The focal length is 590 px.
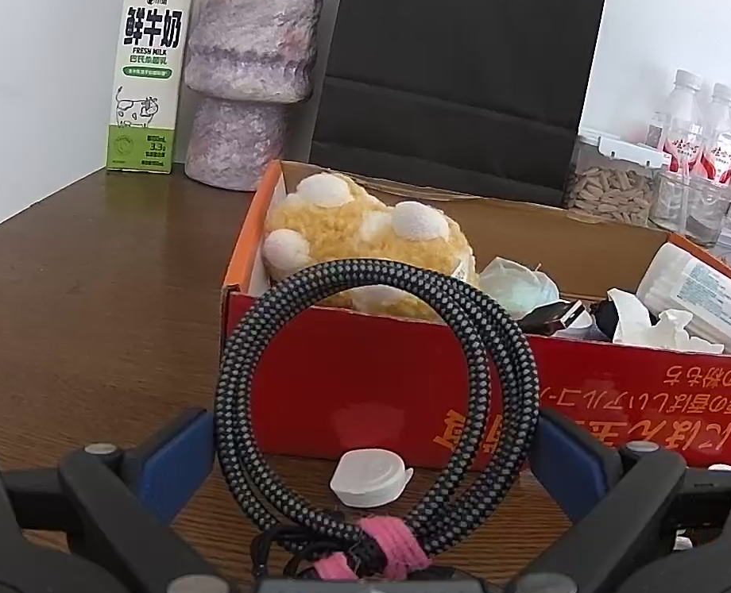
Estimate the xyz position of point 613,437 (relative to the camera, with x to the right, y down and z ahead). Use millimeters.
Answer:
(109, 63, 241)

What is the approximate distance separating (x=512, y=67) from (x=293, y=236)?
366 millimetres

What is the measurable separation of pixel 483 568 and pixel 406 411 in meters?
0.067

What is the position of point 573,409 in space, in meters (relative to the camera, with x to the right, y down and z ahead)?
(0.085, 0.047, 0.231)

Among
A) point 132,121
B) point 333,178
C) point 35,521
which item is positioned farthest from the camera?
point 132,121

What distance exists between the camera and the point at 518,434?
136 mm

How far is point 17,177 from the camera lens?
68.4 cm

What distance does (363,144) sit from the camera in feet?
1.824

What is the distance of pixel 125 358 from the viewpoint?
0.911ft

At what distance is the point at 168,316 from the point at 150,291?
3.3 centimetres

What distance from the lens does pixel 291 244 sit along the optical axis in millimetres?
262

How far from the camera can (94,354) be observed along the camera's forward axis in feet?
0.906

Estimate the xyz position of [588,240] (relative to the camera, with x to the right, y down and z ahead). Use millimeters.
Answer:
(174, -43, 441)

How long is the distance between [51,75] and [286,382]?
0.633m

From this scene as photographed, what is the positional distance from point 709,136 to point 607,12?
0.192 m

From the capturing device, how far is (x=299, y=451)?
0.233 metres

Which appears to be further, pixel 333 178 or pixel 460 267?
pixel 333 178

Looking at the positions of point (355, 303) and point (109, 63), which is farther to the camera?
point (109, 63)

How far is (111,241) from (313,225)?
219 mm

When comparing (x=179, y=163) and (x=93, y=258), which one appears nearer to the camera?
(x=93, y=258)

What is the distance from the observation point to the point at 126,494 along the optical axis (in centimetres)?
8.2

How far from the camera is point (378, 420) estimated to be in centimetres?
22.7

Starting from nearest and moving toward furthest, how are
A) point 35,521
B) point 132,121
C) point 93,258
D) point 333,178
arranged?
point 35,521 < point 333,178 < point 93,258 < point 132,121
